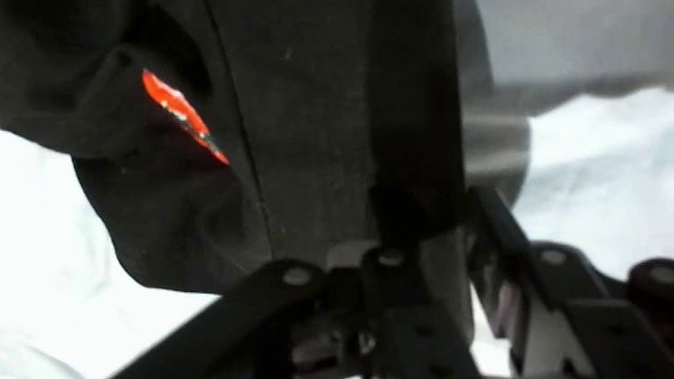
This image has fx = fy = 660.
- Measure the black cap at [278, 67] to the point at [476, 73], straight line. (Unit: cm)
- 6.4 cm
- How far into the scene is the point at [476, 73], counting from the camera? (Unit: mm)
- 206 mm
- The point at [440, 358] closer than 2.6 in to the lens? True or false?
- False
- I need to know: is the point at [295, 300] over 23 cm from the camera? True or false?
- False
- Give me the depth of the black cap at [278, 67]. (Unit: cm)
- 18.0 cm
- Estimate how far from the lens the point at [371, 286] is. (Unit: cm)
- 12.0 cm
